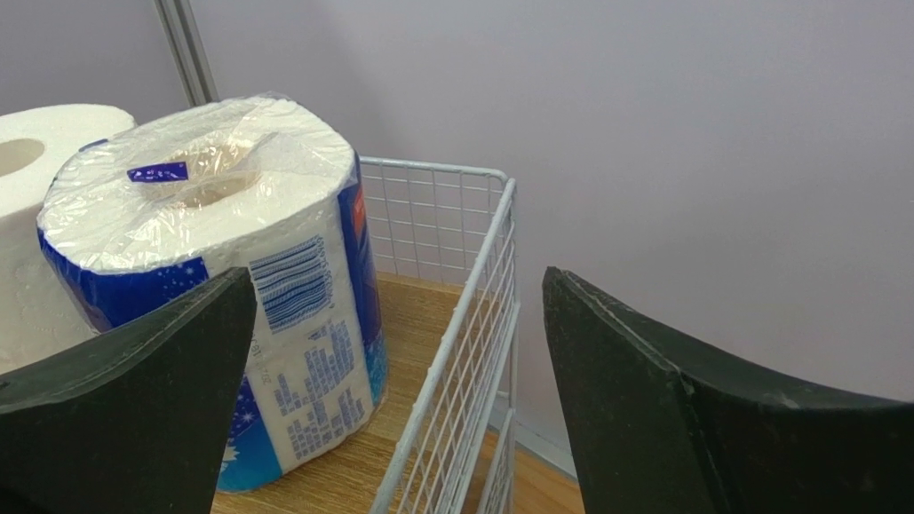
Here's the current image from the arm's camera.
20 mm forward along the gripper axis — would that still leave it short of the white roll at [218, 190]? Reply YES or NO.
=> YES
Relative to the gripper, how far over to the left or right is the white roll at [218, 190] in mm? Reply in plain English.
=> The horizontal offset in the image from the tool tip to the white roll at [218, 190] is 56 mm to the left.
